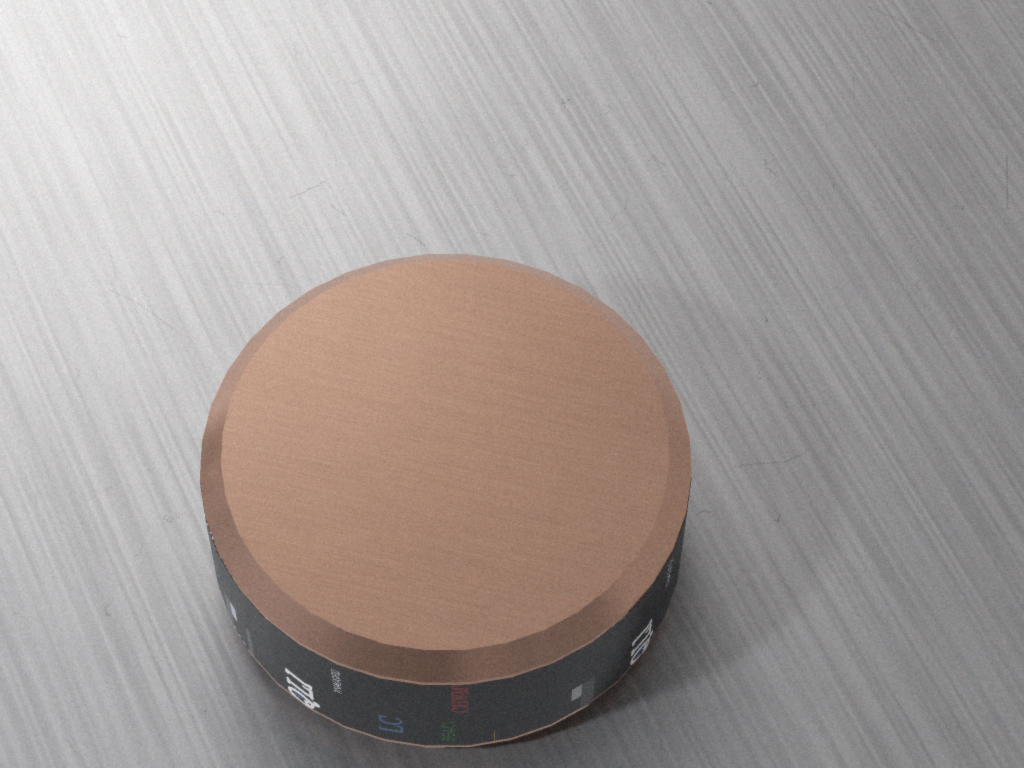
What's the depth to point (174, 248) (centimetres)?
52.1 centimeters.
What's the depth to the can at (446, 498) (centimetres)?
45.3 centimeters.
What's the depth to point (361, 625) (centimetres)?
44.1 centimeters.
